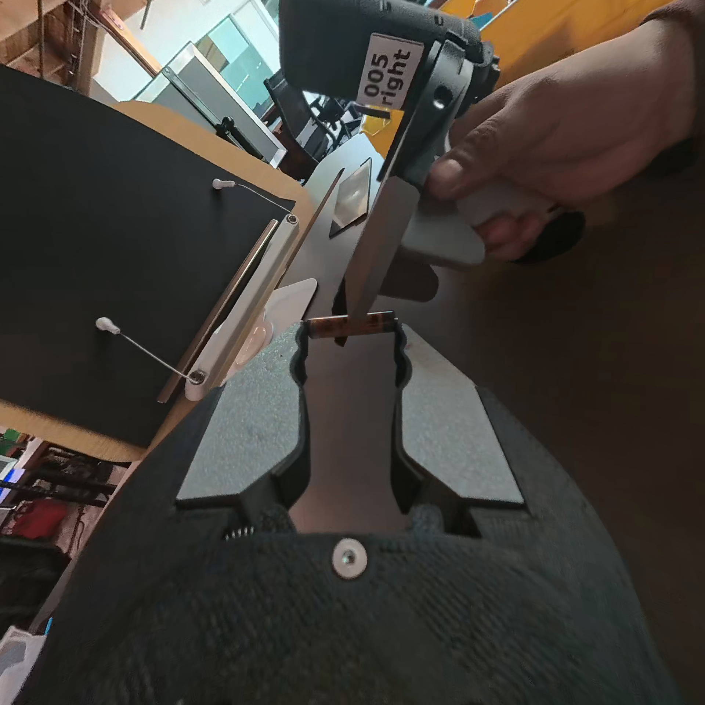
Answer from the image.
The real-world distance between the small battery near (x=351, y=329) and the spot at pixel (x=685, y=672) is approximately 161 millimetres.
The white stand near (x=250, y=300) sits 271 millimetres from the camera.
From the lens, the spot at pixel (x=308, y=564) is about 49 millimetres away.
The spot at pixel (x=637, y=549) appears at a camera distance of 112 millimetres.
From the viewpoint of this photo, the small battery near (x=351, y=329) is 141 millimetres away.
